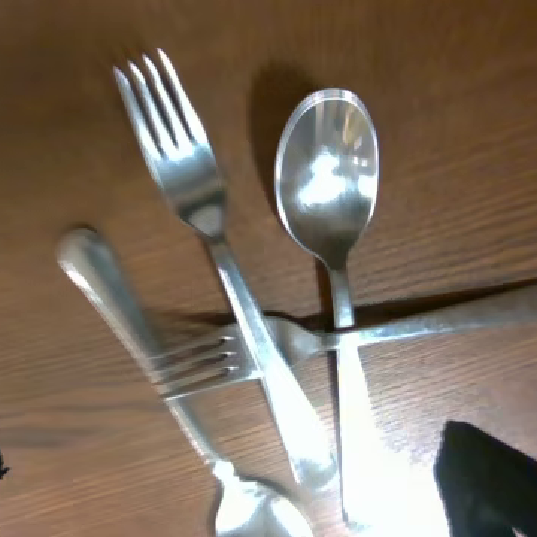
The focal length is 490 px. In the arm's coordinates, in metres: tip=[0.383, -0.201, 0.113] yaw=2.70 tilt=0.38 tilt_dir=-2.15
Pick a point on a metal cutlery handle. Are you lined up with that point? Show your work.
Metal cutlery handle: at (85, 254)
Where the gripper would land: (199, 334)
Gap right in the picture: about -0.047 m
Gap up in the picture: about 0.034 m
Picture right, in the arm's axes = (cos(yaw), sin(yaw)) = (cos(2.70), sin(2.70)) = (-0.904, 0.427)
Picture up, in the arm's axes = (-sin(yaw), cos(yaw)) = (-0.427, -0.904)
Move = gap right * picture right + gap up * picture up = -0.047 * (-0.904, 0.427) + 0.034 * (-0.427, -0.904) = (0.028, -0.051) m
Target = tip + move = (0.383, -0.201) + (0.028, -0.051) = (0.411, -0.252) m
Length of the move = sqrt(0.028^2 + (-0.051)^2) = 0.058 m
Lined up (within 0.02 m)? 0.058 >= 0.02, so no
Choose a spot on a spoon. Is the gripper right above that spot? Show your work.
Spoon: at (327, 155)
Where the gripper would land: (199, 334)
Gap right in the picture: about 0.053 m
Gap up in the picture: about 0.076 m
Picture right, in the arm's axes = (cos(yaw), sin(yaw)) = (cos(2.70), sin(2.70)) = (-0.904, 0.427)
Picture up, in the arm's axes = (-sin(yaw), cos(yaw)) = (-0.427, -0.904)
Move = gap right * picture right + gap up * picture up = 0.053 * (-0.904, 0.427) + 0.076 * (-0.427, -0.904) = (-0.080, -0.046) m
Target = tip + move = (0.383, -0.201) + (-0.080, -0.046) = (0.303, -0.247) m
Length of the move = sqrt((-0.080)^2 + (-0.046)^2) = 0.092 m
Lined up (within 0.02 m)? 0.092 >= 0.02, so no
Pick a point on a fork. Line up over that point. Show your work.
Fork: at (172, 134)
Where the gripper would land: (199, 334)
Gap right in the picture: about -0.011 m
Gap up in the picture: about 0.083 m
Picture right, in the arm's axes = (cos(yaw), sin(yaw)) = (cos(2.70), sin(2.70)) = (-0.904, 0.427)
Picture up, in the arm's axes = (-sin(yaw), cos(yaw)) = (-0.427, -0.904)
Move = gap right * picture right + gap up * picture up = -0.011 * (-0.904, 0.427) + 0.083 * (-0.427, -0.904) = (-0.025, -0.080) m
Target = tip + move = (0.383, -0.201) + (-0.025, -0.080) = (0.358, -0.281) m
Length of the move = sqrt((-0.025)^2 + (-0.080)^2) = 0.084 m
Lined up already (within 0.02 m)? 0.084 >= 0.02, so no
